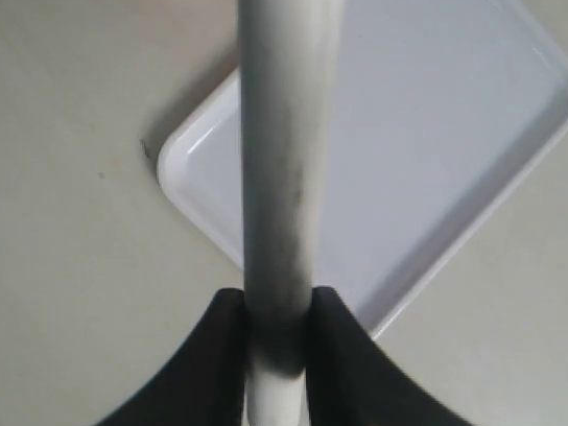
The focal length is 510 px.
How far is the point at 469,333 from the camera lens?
15.05 inches

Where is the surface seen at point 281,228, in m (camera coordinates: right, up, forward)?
(0.000, -0.003, 0.096)

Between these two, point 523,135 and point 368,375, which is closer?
point 368,375

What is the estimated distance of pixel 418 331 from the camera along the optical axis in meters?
0.375

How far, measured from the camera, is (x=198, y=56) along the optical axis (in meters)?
0.337

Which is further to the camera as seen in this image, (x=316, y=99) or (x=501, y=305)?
(x=501, y=305)

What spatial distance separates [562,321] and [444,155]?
154 mm

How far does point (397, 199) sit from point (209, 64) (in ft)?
0.524

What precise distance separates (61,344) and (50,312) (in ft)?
0.070

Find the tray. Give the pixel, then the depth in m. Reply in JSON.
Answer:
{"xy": [440, 111], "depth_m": 0.365}

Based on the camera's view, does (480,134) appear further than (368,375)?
Yes

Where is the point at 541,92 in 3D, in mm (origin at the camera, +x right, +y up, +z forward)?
(186, 88, 376)

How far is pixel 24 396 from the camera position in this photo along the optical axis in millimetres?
334

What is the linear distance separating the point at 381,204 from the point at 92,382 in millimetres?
226

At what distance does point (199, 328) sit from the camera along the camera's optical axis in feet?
0.316

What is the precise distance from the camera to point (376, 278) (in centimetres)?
36.6

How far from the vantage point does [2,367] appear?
1.083ft

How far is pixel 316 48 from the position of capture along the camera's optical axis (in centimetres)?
7.6
